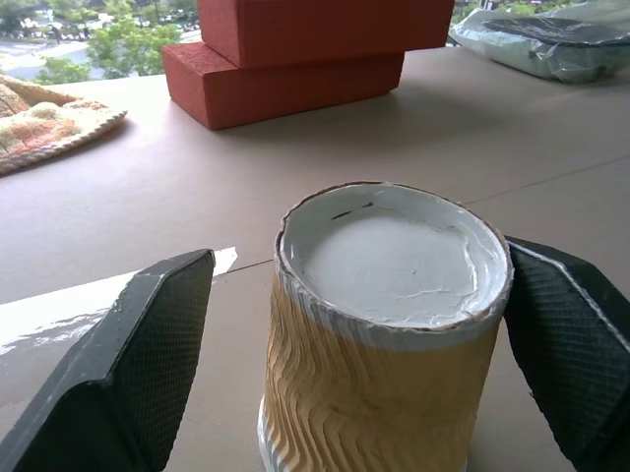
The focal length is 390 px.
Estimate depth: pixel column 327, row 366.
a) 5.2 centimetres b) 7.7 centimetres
b
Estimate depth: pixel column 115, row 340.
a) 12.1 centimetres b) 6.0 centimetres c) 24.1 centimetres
b
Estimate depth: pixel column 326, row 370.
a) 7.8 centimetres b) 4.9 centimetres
a
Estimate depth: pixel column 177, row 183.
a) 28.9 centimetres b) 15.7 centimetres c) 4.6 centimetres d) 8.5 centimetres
a
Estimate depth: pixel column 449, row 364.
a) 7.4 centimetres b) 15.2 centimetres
a
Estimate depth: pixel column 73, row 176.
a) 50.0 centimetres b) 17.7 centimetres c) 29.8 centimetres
c
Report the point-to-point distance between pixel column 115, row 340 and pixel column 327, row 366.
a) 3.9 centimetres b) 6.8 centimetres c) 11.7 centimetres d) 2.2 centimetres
a
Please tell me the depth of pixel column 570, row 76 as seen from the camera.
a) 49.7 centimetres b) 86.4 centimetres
a
